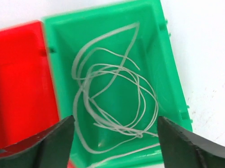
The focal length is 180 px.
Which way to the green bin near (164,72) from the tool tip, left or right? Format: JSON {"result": "right"}
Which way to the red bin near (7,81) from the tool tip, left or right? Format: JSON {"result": "left"}
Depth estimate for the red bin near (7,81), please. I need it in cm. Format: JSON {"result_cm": 25.0}
